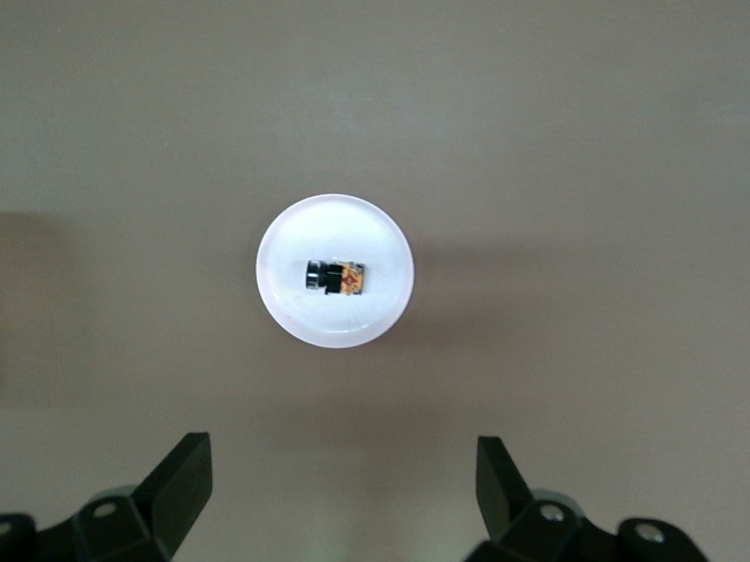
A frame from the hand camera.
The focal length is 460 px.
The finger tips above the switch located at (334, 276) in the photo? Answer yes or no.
no
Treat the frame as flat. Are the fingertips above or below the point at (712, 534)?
above
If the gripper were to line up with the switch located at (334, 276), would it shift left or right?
left
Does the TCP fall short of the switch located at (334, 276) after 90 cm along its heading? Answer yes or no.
no
